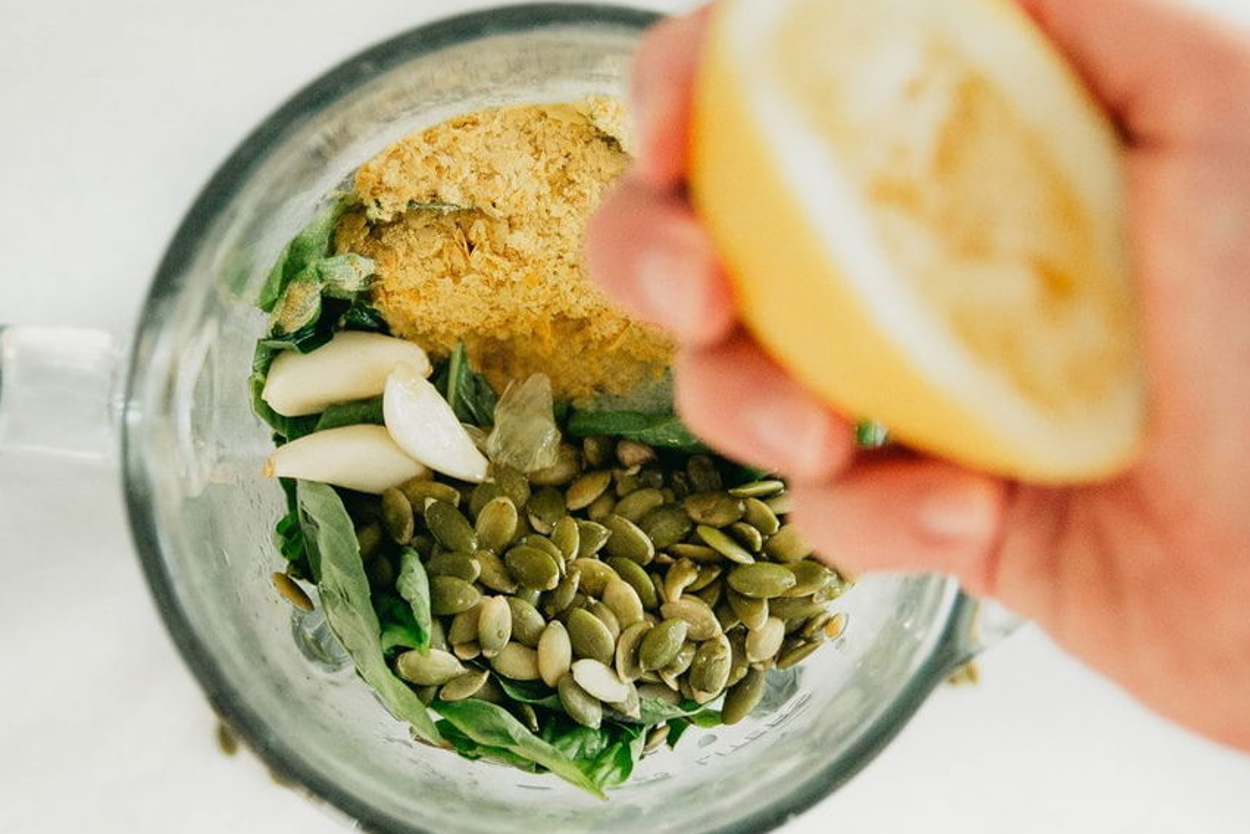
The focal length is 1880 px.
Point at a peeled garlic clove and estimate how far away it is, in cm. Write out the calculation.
Pixel: (338, 372)
Opposite edges: (263, 393), (421, 349)
Size in pixels = √((421 - 263)² + (393 - 349)²) = 164 px
Actual size ≈ 2.9 cm
Depth = focal length · actual size / size in pixels = 1880 · 2.9 / 164 = 33.2 cm
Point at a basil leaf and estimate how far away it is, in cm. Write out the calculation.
Pixel: (353, 602)
Opposite edges: (303, 481), (424, 737)
Size in pixels = √((424 - 303)² + (737 - 481)²) = 283 px
Actual size ≈ 5.0 cm
Depth = focal length · actual size / size in pixels = 1880 · 5.0 / 283 = 33.2 cm
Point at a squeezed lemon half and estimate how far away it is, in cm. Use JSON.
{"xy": [922, 211], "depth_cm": 24.4}
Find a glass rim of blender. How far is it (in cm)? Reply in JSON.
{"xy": [206, 658], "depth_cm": 30.8}
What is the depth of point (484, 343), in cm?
35.0
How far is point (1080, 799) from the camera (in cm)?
39.1
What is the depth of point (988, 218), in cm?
24.6
